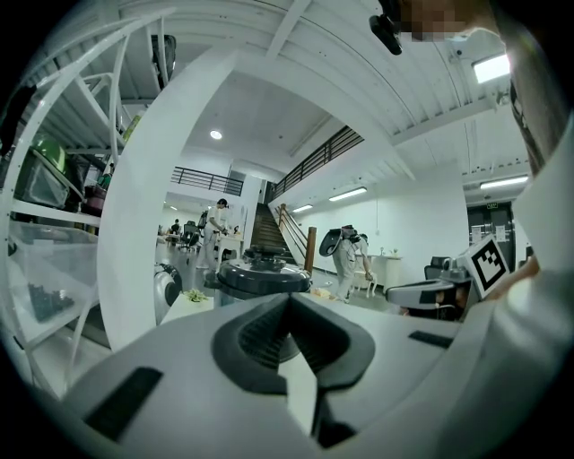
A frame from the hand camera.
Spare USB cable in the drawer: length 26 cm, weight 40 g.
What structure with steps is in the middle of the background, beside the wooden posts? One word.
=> Stairs
Let me know the depth of point (373, 294). Measure in meters. A rough figure will do.
=> 2.1
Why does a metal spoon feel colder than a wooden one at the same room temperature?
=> Metal conducts heat away from your hand faster than wood does.
Which is more close to camera, the point at (255, 276) or point (397, 165)?
=> point at (255, 276)
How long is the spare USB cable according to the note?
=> The note gives the spare USB cable's length as 26 cm.
point (239, 142) or point (282, 289) nearer to camera
=> point (282, 289)
Point (384, 147) — depth, in meters? A rough figure will do.
=> 1.7
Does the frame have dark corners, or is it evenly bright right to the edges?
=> The corners are dark, with the scene showing inside a rounded fisheye view.
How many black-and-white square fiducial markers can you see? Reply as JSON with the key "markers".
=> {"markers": 1}
